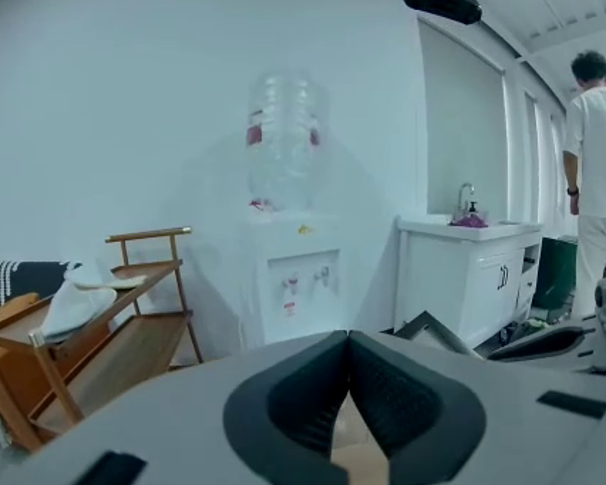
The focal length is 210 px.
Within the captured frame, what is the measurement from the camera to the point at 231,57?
823mm

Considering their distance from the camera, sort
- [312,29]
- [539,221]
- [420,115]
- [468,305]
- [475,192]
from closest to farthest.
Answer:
1. [468,305]
2. [312,29]
3. [420,115]
4. [475,192]
5. [539,221]

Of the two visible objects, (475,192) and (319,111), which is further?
(475,192)

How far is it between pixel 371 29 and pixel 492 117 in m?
1.477

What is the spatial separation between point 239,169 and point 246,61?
1.797ft

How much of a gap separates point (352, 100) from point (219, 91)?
66.9 centimetres

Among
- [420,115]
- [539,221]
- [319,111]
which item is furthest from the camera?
[539,221]

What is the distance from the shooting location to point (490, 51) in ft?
3.825

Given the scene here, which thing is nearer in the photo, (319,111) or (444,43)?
(319,111)

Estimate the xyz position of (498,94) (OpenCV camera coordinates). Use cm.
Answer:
(197.0, -152.9, 132.5)

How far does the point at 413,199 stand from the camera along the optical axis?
1.151 m

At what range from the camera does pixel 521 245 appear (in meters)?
0.827

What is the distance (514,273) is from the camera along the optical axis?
85.3 centimetres

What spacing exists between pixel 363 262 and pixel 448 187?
2.853ft

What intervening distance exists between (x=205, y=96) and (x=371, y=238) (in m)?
1.107

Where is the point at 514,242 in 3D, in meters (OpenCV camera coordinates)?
(1.096, 0.027, 0.797)

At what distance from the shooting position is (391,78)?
38.84 inches

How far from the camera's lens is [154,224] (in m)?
0.916

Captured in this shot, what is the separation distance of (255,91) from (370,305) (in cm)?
119.4

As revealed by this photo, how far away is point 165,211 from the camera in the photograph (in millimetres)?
918

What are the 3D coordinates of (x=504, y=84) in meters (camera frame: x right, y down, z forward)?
(2.172, -1.754, 1.341)

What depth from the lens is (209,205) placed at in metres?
0.953
